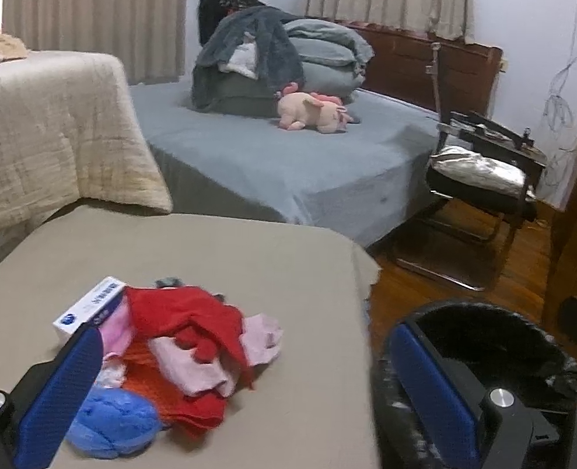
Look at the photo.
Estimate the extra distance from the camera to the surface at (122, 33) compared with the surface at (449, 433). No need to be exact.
about 2022 mm
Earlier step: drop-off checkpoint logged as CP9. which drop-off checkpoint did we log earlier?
CP9
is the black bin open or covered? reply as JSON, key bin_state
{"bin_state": "open"}
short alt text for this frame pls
A gripper's view of a small pile of crumpled items on a beige surface, with a bed and a chair in the background.
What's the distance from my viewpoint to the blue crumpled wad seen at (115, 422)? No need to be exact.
about 249 mm
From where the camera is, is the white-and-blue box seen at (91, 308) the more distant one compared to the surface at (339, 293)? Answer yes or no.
no
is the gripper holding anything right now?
No, nothing held.
